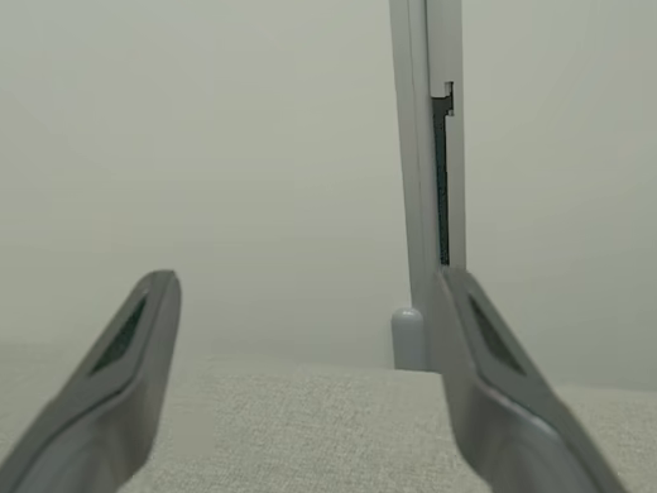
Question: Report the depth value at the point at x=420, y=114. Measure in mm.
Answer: around 653 millimetres

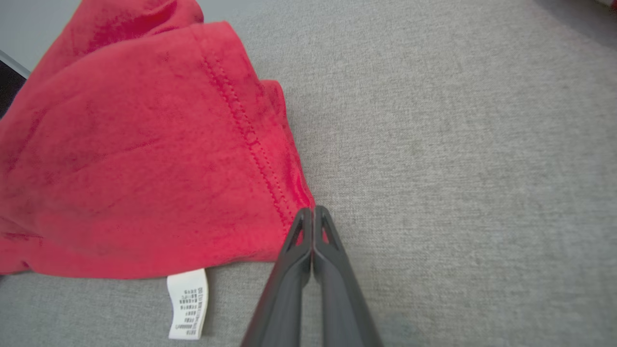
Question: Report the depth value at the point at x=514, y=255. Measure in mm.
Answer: around 82 millimetres

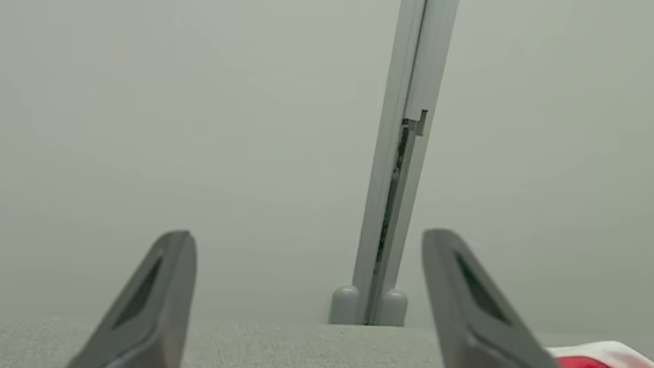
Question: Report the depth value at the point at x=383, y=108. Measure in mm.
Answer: around 745 millimetres

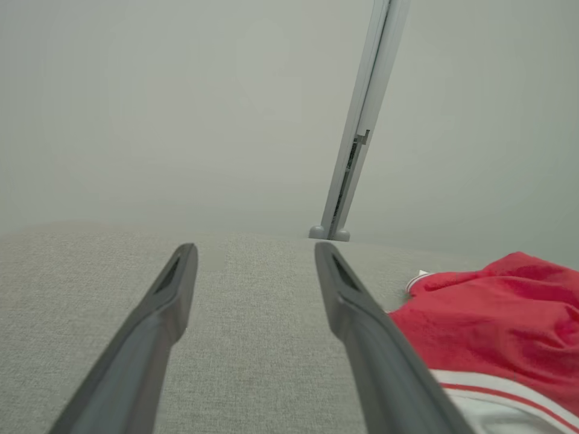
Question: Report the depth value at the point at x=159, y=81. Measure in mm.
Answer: around 630 millimetres

